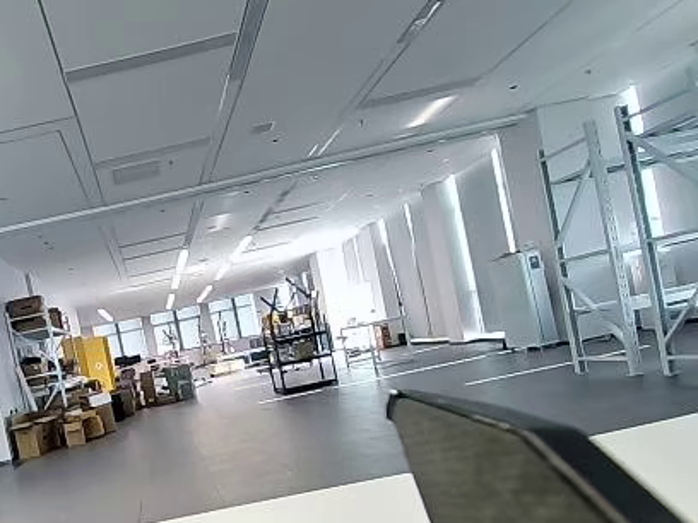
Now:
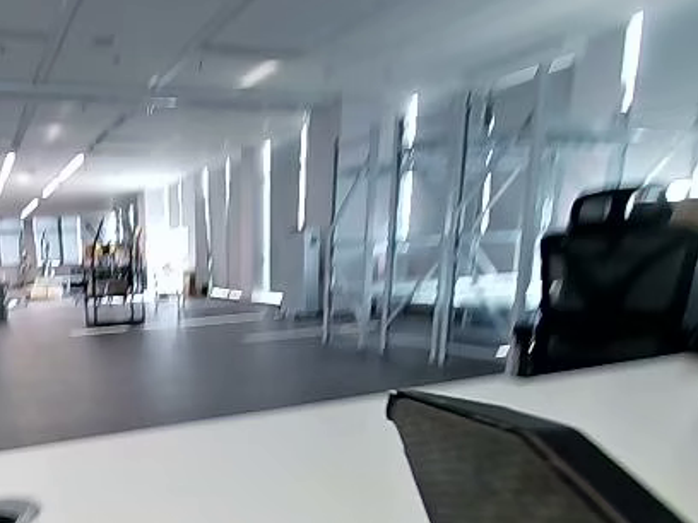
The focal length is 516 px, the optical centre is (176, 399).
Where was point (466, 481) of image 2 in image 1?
on the gripper
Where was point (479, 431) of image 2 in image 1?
on the gripper
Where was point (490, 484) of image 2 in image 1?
on the gripper
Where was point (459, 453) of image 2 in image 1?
on the gripper
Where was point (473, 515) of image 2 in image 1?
on the gripper
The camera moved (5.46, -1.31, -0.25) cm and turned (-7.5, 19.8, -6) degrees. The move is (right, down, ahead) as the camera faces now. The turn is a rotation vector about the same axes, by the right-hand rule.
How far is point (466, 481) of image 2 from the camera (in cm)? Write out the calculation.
Match in image 1: it moves with the camera, so can't triangulate
Depth by eye ≈ 7.3 cm
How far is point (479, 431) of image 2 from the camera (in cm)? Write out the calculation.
Match in image 1: it moves with the camera, so can't triangulate
Depth by eye ≈ 6.9 cm
